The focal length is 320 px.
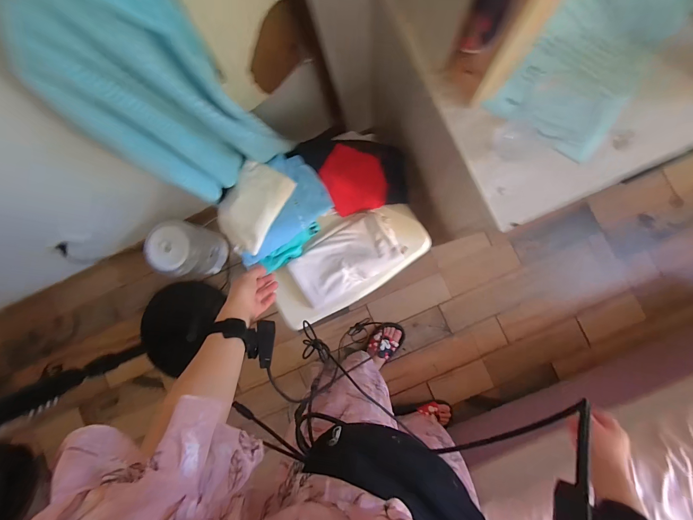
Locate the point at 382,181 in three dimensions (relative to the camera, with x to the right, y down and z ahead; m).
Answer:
(0.087, -0.192, 0.792)

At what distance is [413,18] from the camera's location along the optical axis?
537mm

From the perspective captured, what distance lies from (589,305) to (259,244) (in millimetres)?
1169

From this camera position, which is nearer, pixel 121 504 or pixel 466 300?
pixel 121 504

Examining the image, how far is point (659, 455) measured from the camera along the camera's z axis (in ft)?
2.183

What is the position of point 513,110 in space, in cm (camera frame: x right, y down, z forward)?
(24.9, -22.3, 48.2)

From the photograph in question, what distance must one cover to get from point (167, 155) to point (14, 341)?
4.777ft

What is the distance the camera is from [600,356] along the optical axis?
3.765 feet

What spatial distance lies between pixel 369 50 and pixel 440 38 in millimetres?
275

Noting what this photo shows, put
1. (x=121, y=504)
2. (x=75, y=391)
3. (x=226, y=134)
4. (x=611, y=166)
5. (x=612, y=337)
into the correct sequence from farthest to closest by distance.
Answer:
(x=75, y=391), (x=612, y=337), (x=226, y=134), (x=611, y=166), (x=121, y=504)

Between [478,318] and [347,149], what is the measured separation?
32.05 inches

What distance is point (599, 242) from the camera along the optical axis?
1167mm

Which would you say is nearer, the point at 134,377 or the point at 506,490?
the point at 506,490

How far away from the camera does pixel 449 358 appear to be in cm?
119.8

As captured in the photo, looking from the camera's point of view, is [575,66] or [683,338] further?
[683,338]

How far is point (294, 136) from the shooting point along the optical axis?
0.901 metres

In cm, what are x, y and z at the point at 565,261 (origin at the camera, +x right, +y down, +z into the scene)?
(80.6, 0.5, 119.1)

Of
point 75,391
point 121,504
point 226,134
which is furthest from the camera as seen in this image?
point 75,391

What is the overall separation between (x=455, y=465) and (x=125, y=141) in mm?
878

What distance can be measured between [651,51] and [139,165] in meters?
0.854

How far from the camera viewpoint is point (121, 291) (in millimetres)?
1359

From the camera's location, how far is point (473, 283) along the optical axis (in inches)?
47.78

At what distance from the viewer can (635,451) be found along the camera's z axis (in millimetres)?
692
